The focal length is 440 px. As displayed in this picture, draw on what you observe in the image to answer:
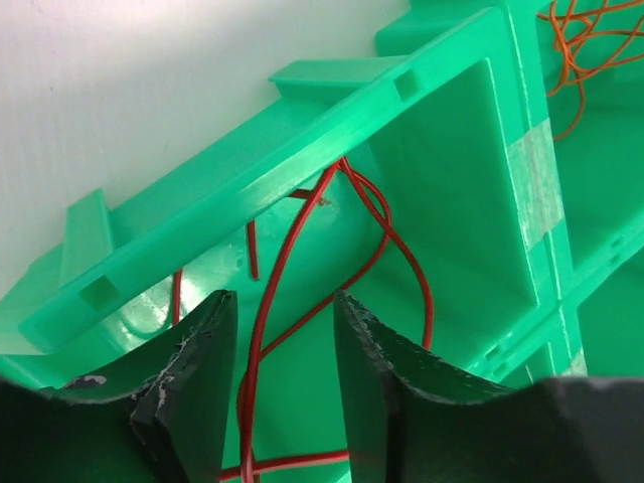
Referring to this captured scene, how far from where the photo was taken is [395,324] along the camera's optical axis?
7.70 inches

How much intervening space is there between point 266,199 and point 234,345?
0.178 feet

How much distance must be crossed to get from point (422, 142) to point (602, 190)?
9.7 cm

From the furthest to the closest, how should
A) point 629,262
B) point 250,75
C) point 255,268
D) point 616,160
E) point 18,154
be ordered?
point 629,262, point 616,160, point 255,268, point 250,75, point 18,154

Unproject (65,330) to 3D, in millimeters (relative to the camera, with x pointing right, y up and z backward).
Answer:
(-59, -20, -96)

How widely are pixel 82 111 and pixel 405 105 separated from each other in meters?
0.11

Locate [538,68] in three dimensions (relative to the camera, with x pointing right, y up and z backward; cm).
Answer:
(6.4, 5.1, -13.4)

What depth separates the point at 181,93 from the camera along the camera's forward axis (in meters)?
0.16

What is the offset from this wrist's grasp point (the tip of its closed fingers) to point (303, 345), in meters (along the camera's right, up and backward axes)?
(0.004, -0.029, -0.058)

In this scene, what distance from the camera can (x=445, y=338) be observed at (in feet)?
0.59

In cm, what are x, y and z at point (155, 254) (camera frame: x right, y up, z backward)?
(-3.9, -0.3, -10.0)

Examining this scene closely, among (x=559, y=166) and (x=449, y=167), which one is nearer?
(x=449, y=167)

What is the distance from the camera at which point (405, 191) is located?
20.3 cm

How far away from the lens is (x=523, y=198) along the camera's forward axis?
0.15 meters

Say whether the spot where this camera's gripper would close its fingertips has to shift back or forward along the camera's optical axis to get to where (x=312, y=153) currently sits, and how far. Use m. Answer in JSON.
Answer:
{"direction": "back", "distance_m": 0.038}

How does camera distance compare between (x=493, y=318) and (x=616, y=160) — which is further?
(x=616, y=160)

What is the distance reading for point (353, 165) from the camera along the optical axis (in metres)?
0.20

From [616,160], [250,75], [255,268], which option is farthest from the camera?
[616,160]

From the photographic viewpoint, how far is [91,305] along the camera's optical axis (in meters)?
0.10

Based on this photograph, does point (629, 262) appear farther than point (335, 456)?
Yes

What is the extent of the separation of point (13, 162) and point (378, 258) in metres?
0.16

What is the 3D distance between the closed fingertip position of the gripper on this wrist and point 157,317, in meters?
0.07

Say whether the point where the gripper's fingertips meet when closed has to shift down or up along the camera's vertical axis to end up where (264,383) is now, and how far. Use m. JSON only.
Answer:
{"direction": "down", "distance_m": 0.045}

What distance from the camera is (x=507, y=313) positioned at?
17.8cm

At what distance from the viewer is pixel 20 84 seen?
138 mm

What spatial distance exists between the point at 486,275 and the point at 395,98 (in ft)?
0.34

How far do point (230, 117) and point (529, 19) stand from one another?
0.11 meters
